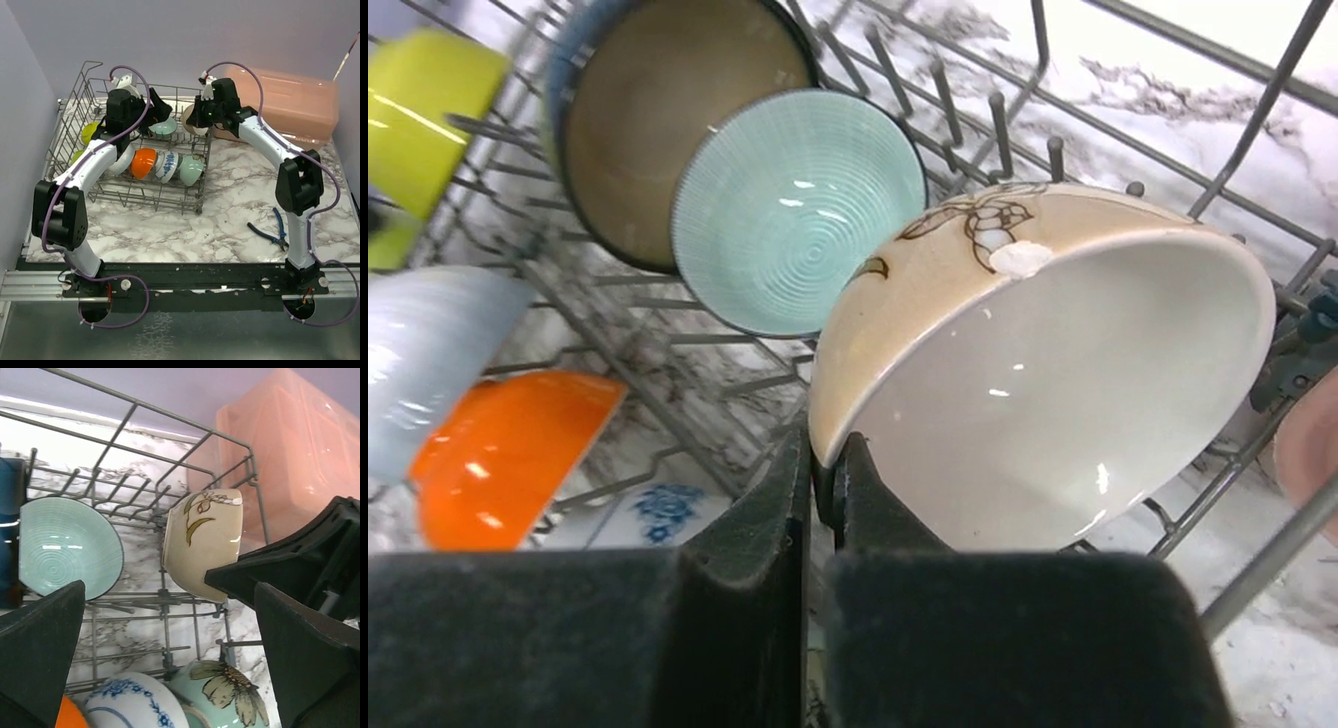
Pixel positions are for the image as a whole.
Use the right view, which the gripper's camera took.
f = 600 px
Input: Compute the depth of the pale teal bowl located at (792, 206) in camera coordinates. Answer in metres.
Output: 0.288
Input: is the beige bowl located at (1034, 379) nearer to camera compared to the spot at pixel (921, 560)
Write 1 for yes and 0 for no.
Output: 0
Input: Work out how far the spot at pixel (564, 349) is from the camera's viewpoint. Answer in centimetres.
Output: 39.7
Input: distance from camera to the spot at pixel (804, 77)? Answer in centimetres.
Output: 26.8
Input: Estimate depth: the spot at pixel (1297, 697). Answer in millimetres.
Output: 237
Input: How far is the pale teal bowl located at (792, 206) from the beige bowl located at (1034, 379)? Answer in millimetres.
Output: 165
